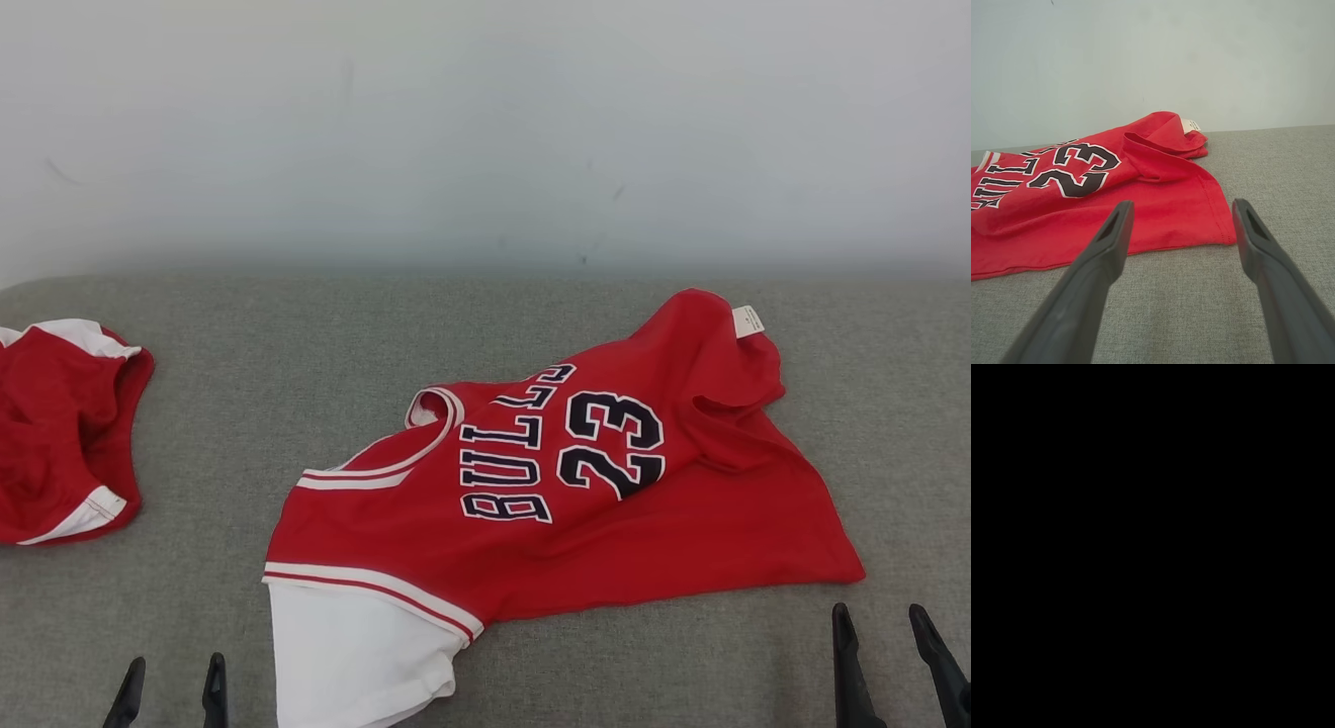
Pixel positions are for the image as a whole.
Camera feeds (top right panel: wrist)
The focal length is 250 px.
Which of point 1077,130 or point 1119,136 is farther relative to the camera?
point 1077,130

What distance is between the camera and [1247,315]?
146 mm

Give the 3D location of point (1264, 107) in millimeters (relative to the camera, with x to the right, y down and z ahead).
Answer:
(247, -165, 532)

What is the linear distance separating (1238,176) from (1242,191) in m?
0.028

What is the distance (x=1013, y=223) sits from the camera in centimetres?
24.5

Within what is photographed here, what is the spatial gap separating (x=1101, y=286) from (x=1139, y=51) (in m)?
0.548

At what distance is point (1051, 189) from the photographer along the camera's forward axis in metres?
0.256

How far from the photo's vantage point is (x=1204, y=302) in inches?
6.29

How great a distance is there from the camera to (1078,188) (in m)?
0.258

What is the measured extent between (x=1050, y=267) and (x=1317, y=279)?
0.674ft

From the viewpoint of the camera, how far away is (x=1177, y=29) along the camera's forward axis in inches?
19.82

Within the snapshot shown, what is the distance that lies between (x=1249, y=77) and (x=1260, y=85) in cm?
2.8

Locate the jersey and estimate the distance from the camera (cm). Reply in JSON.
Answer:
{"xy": [1045, 212], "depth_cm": 25.2}

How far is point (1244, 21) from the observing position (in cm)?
47.2

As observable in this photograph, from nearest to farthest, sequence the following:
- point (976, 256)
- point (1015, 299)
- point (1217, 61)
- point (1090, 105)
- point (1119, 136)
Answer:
point (1015, 299) → point (976, 256) → point (1119, 136) → point (1217, 61) → point (1090, 105)

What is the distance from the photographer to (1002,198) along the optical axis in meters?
0.249

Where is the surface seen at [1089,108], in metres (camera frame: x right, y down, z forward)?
(-0.141, -0.166, 0.613)

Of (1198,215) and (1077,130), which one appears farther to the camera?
(1077,130)
